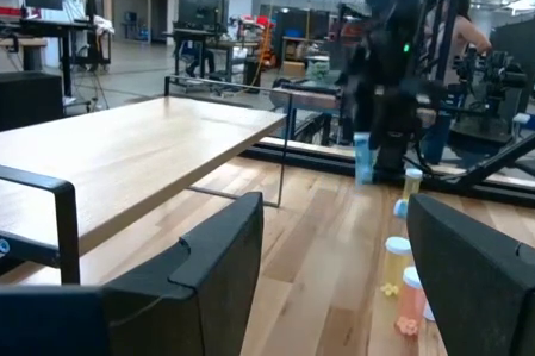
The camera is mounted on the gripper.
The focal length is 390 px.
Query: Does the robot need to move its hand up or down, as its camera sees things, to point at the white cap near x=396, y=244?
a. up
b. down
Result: b.
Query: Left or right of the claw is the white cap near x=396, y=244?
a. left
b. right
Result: b.
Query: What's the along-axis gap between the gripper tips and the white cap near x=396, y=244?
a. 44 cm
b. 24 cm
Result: b.
